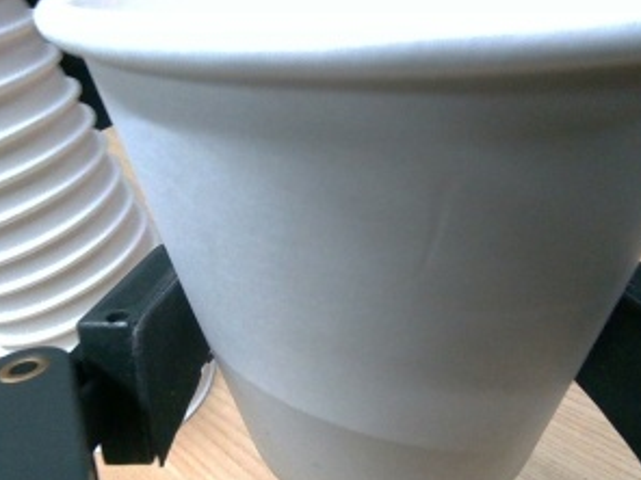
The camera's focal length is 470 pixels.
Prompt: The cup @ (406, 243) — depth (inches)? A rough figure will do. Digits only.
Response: 2

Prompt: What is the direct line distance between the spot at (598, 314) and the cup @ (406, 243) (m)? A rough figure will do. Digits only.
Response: 0.03

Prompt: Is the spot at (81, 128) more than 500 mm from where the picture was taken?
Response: nope

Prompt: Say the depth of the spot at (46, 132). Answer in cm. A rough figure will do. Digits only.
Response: 18

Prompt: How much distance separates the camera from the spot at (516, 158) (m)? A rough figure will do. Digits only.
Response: 0.04

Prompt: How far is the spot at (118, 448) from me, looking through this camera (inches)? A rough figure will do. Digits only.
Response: 3

